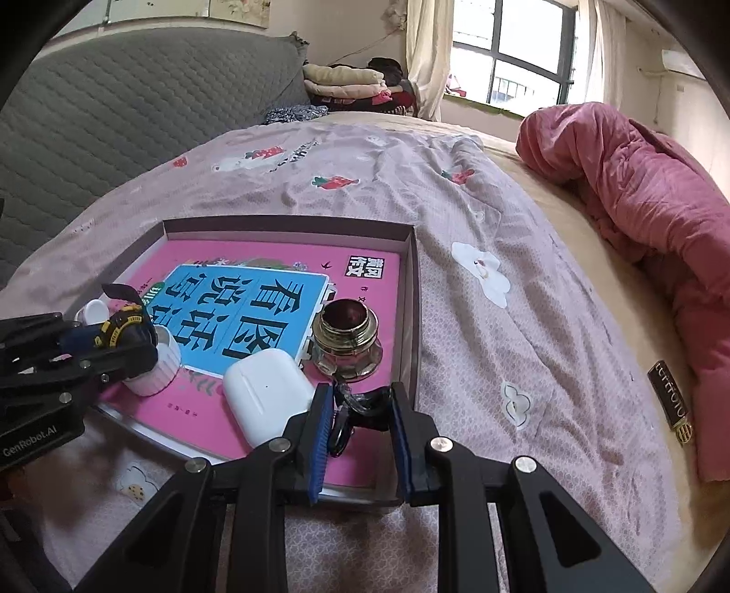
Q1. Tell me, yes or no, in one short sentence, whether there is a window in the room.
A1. Yes, there is a window at the back of the room.

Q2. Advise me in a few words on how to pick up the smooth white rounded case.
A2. Grip its sides gently; it may slip.

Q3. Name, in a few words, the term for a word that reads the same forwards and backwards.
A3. A palindrome

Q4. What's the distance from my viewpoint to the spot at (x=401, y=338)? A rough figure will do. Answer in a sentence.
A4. From where the picture was taken, the spot at (x=401, y=338) is about 177 mm away.

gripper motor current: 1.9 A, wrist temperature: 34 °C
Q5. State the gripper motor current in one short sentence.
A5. The gripper motor current is 1.9 A.

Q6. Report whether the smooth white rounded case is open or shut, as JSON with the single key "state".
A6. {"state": "shut"}

